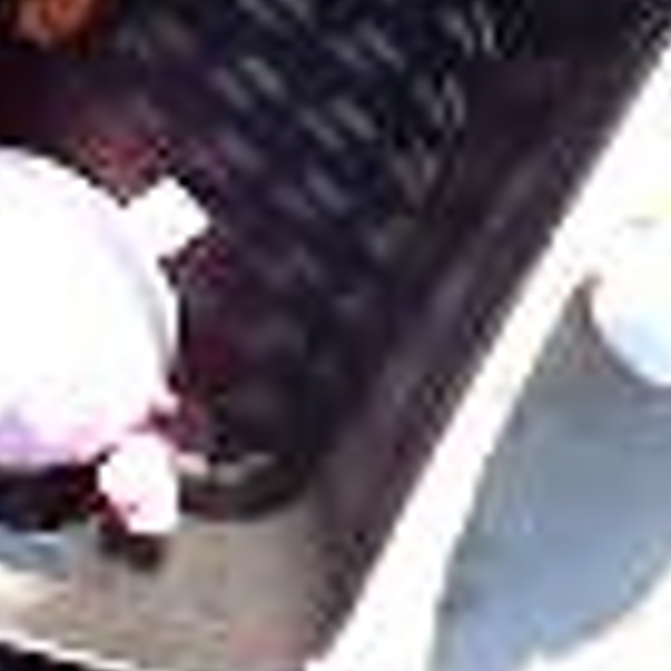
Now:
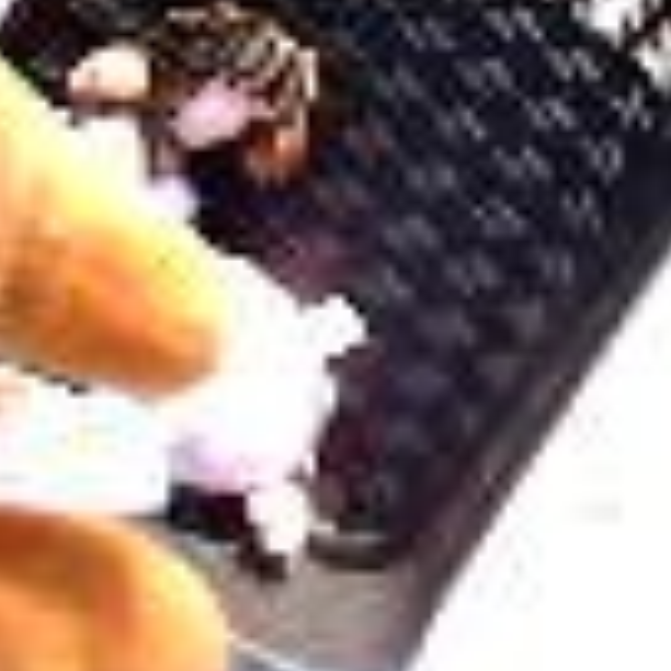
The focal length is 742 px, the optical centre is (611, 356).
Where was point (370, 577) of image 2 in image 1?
[266, 524]
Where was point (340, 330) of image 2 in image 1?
[175, 223]
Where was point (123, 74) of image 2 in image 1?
out of view
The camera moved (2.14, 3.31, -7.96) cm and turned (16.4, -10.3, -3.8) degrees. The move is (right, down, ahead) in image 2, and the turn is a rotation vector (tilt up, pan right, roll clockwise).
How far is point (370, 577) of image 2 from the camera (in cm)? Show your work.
Match in image 1: (266, 524)
Lens distortion: too large to triangulate
Estimated depth ≈ 37.9 cm
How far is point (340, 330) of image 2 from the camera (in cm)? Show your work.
Match in image 1: (175, 223)
Lens distortion: too large to triangulate
Estimated depth ≈ 39.8 cm
